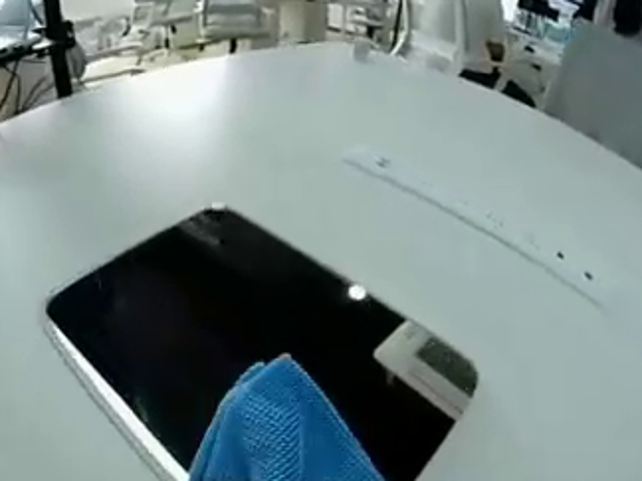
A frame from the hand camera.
The camera is separated from the spot at x=143, y=313 by 0.236m.
Between the spot at x=492, y=230 and the spot at x=22, y=90, the greater distance from the camera belongs to the spot at x=22, y=90.
The spot at x=492, y=230 and the spot at x=143, y=313 are 0.309m apart.
The estimated depth of the spot at x=18, y=30 from the camera is 0.527m.
The spot at x=448, y=408 lies at roughly 0.211m from the camera.
